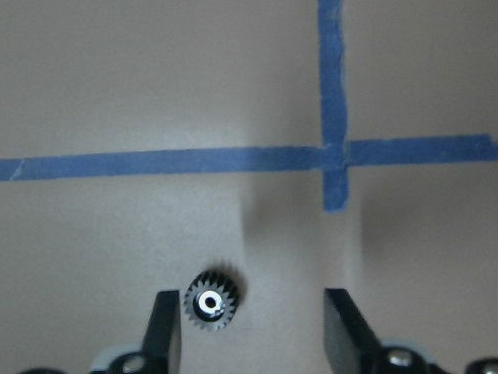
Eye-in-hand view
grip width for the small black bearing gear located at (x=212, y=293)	2cm
